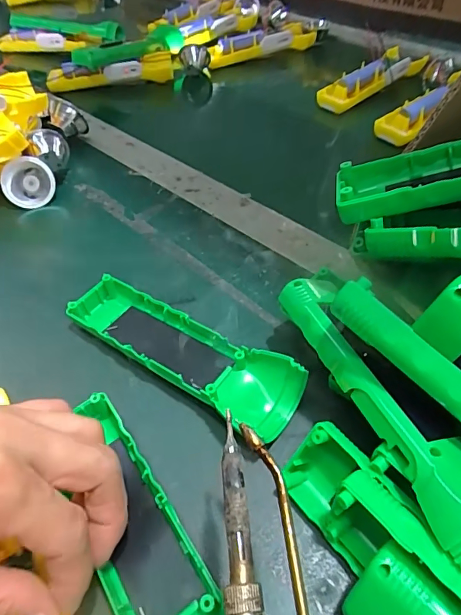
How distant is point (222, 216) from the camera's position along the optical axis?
390 millimetres

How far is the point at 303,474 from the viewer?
23.4 centimetres

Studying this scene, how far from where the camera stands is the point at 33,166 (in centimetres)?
39.9

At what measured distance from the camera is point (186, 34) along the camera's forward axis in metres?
0.650

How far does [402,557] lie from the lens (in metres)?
0.176

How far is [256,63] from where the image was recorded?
639mm

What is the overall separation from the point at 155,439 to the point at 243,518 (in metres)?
0.110

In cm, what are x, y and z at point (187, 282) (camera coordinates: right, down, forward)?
(-3.4, -1.9, 34.0)

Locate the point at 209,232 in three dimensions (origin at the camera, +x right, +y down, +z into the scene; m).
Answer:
(-0.018, -0.064, 0.375)

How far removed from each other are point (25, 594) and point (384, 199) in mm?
232

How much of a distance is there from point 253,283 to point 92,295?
119 mm

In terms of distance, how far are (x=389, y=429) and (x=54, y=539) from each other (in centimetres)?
14.4

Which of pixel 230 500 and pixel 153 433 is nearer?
pixel 230 500

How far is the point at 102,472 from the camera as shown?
0.599ft

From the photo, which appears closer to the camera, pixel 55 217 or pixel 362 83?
pixel 55 217

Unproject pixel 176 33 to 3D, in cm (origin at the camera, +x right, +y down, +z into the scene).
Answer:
(-7.8, -39.9, 63.5)

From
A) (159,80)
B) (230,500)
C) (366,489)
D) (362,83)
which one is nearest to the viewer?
(230,500)

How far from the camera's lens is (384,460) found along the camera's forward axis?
0.199 metres

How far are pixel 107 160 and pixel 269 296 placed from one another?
24.8 centimetres

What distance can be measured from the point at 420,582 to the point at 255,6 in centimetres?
85.7

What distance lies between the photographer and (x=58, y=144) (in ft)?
1.367

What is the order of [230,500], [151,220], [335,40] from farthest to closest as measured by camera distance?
1. [335,40]
2. [151,220]
3. [230,500]

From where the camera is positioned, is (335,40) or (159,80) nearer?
(159,80)
